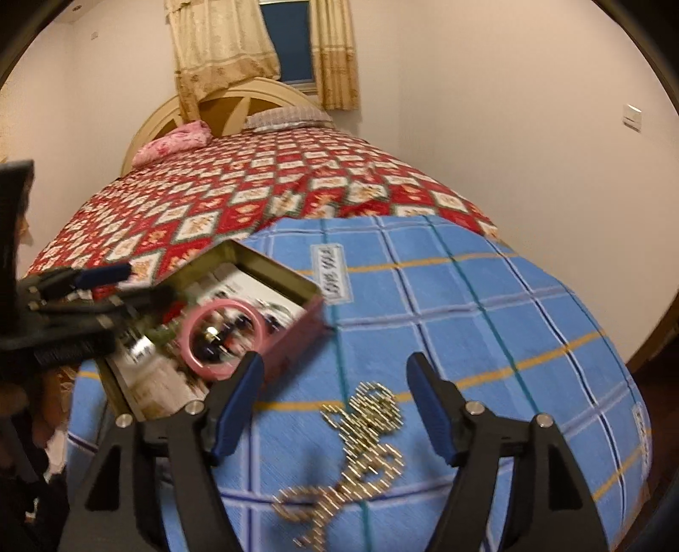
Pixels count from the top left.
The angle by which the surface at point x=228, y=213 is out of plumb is 87°.
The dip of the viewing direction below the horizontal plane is 41°.
